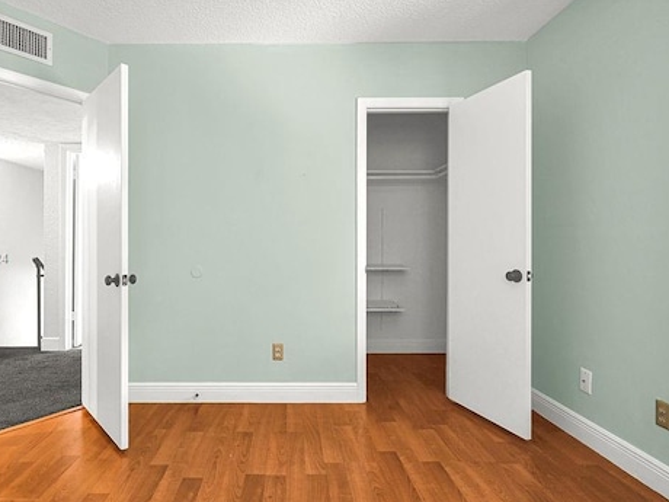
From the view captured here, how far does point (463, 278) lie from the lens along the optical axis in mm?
3249

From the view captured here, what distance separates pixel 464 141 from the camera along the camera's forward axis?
324cm

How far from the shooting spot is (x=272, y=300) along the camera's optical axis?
3302 millimetres

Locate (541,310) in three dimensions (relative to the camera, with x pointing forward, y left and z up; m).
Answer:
(3.20, -1.28, -0.38)

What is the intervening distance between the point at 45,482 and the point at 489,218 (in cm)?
268

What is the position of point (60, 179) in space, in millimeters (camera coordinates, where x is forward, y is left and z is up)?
(4986, 2948, 766)

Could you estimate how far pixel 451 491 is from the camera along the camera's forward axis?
6.91ft

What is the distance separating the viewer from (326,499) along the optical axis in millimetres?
1969

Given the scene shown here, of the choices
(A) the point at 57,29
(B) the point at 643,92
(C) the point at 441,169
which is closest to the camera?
(B) the point at 643,92

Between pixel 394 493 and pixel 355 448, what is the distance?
0.49 meters

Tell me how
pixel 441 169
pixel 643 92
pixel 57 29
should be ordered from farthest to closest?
pixel 441 169 → pixel 57 29 → pixel 643 92

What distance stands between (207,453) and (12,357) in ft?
10.6

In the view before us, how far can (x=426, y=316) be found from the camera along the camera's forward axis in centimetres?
506

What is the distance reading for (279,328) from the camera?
3304mm

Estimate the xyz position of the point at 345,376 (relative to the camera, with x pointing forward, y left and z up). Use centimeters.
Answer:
(333, -7, -85)

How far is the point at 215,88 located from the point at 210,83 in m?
0.05

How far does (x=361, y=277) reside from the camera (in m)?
3.33

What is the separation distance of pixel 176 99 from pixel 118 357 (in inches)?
69.5

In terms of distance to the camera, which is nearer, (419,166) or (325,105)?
(325,105)

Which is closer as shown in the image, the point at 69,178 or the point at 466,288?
the point at 466,288

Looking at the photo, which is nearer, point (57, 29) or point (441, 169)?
point (57, 29)

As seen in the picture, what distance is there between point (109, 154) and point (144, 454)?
1.59 meters

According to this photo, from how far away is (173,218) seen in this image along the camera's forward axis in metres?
3.23
